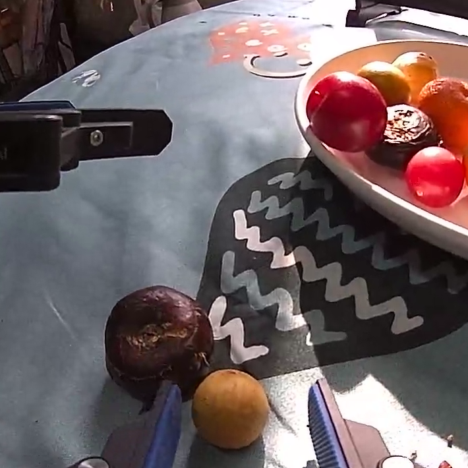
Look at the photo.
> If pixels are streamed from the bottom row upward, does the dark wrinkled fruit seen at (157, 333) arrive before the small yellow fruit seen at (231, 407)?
no
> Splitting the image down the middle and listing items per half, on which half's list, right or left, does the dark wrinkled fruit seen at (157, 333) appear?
left
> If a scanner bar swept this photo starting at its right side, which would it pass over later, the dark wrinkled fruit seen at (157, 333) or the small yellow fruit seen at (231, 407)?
the dark wrinkled fruit
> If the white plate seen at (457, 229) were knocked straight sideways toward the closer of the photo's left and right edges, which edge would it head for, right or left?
right
